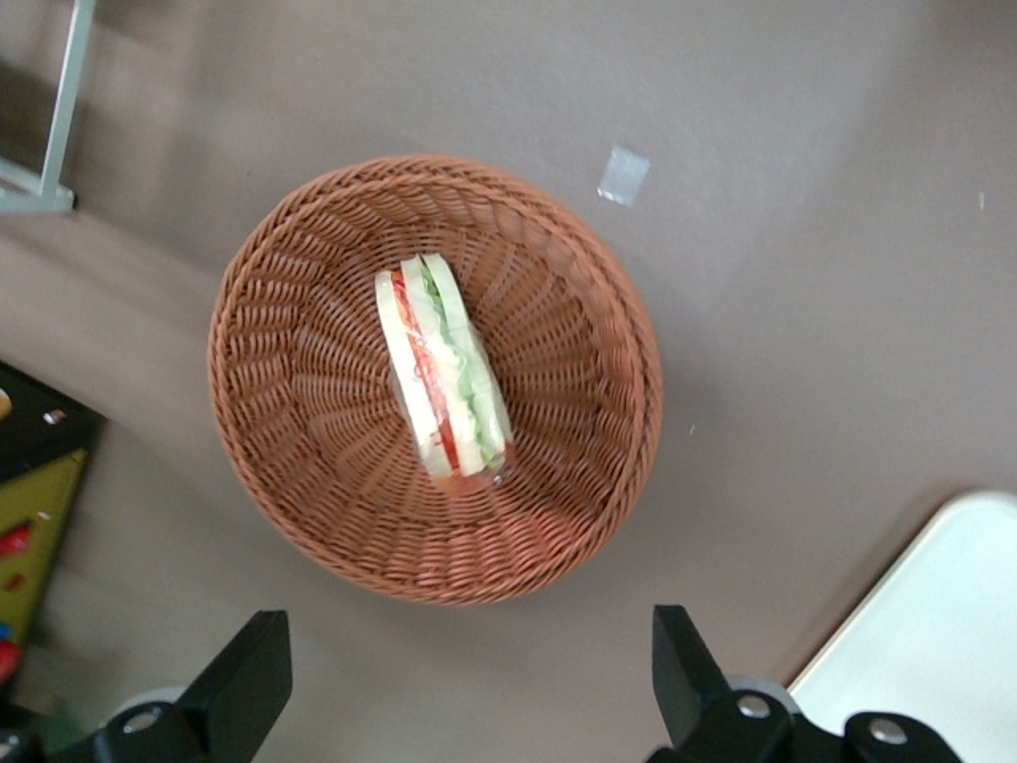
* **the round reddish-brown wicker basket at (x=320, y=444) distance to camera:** 18.0 inches
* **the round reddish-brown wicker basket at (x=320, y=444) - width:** 11.4 inches
